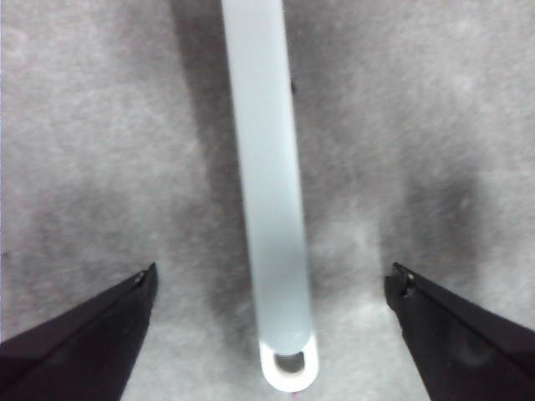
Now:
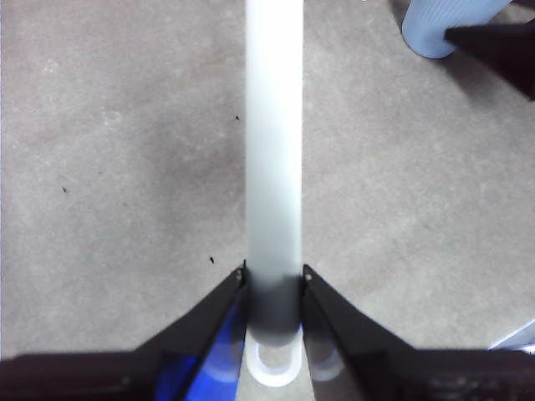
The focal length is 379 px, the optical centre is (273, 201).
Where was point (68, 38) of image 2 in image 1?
out of view
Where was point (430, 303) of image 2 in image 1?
out of view
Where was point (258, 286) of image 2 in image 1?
moved
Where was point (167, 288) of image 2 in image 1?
out of view
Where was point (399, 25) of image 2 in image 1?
out of view
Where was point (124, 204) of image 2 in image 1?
[7, 250]
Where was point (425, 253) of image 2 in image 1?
out of view
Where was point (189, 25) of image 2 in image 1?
out of view
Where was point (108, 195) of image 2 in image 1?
out of view
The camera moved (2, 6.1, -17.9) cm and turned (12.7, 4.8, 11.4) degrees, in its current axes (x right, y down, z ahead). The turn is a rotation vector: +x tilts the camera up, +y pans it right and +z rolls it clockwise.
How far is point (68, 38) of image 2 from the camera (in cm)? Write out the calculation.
Match in image 1: out of view, so can't triangulate
Estimated depth ≈ 33.2 cm
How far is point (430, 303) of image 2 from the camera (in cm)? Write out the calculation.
Match in image 1: out of view, so can't triangulate
Estimated depth ≈ 30.0 cm
